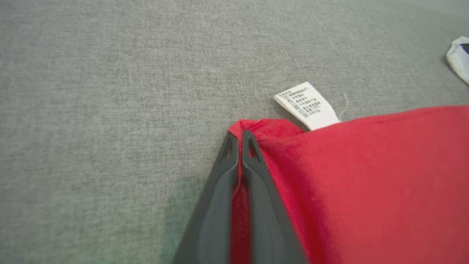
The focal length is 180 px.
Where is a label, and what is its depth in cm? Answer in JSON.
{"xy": [308, 105], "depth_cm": 10.2}
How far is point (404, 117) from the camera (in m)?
0.119
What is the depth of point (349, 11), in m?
0.157
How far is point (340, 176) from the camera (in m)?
0.092
